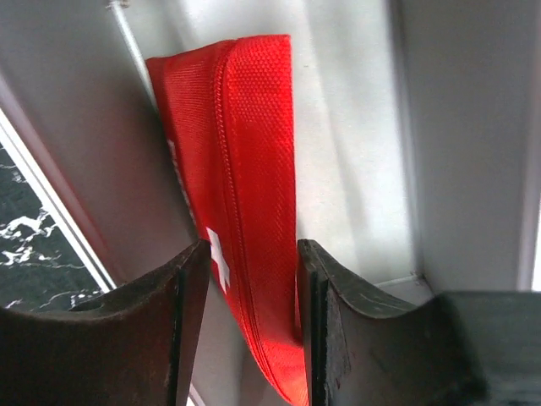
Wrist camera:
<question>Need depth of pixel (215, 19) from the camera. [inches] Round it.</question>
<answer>Pixel (215, 19) sits about 7 in away.</answer>
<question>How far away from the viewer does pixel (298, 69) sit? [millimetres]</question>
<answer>About 197 mm from the camera.</answer>
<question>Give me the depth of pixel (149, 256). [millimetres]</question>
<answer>Pixel (149, 256) sits about 152 mm away.</answer>
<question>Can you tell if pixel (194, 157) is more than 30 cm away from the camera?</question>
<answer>No.</answer>
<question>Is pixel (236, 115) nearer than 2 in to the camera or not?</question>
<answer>No.</answer>
